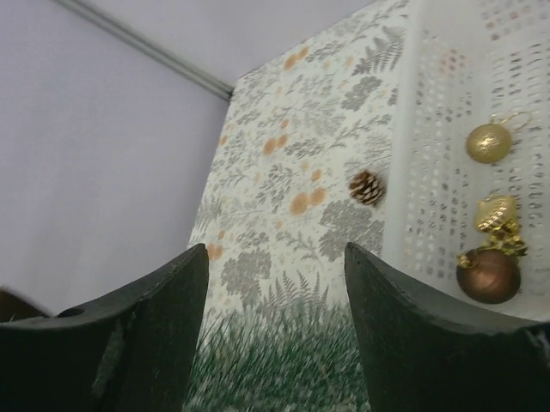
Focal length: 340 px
Prompt: If the gripper had to move its fingertip point to the gold ball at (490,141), what x, y, z displacement in millimetres along the camera axes (x right, y down, z forward) would that be?
Response: (201, -84, 164)

Prompt: Assuming camera axes x right, y down, z forward, what's the position vector of the small pine cone with respect to the gripper fingertips, in millimetres?
Response: (116, -45, 282)

